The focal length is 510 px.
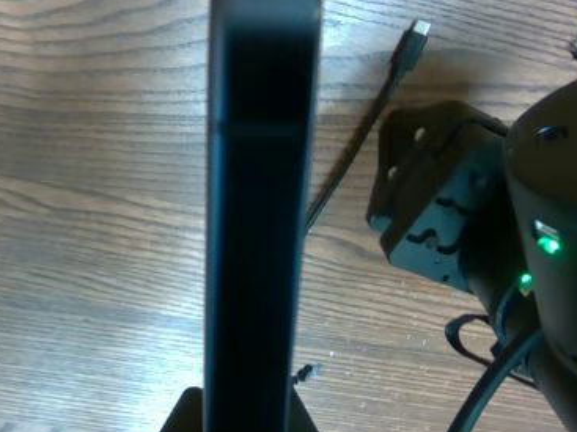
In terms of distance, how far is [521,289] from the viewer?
0.615 feet

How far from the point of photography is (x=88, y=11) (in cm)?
26.5

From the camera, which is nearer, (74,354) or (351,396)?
(74,354)

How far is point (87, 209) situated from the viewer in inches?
11.38

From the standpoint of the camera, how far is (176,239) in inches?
12.02

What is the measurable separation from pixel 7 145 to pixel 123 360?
0.151m

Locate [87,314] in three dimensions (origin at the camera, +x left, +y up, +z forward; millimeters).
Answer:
(126, -62, 304)

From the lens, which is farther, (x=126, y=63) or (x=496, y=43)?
(x=496, y=43)

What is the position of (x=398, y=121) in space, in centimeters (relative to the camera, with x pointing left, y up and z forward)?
(-5.8, 5.1, 28.8)

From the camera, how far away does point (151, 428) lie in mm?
333

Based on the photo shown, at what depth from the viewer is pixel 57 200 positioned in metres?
0.283

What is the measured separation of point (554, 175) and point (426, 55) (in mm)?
221

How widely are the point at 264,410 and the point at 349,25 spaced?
0.278 meters

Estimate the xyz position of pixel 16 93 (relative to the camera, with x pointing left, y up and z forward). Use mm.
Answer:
(150, 68, 265)

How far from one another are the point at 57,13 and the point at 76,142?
6.9cm

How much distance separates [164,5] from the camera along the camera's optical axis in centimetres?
27.4

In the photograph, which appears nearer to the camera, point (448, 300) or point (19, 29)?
point (19, 29)

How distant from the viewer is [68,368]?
0.309 meters

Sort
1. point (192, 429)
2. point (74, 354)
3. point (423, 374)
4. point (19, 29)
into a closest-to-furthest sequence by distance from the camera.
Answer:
point (192, 429) → point (19, 29) → point (74, 354) → point (423, 374)

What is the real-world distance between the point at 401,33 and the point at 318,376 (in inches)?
8.75

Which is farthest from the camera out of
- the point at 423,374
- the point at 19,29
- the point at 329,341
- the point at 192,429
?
the point at 423,374

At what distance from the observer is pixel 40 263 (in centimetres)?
29.0

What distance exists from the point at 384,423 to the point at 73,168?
0.274 metres
